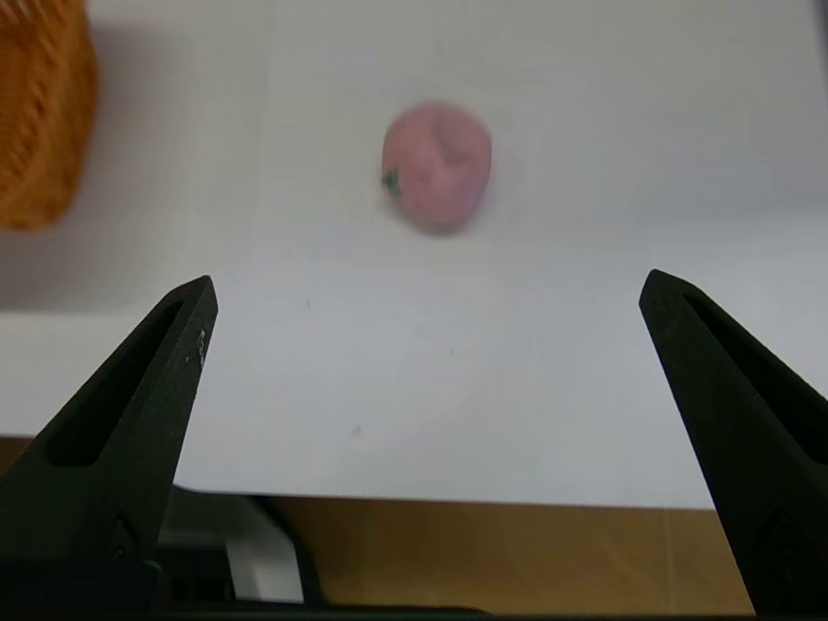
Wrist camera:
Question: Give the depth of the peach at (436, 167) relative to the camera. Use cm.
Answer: roughly 27.6 cm

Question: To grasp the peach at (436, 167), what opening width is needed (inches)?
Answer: roughly 2.2 in

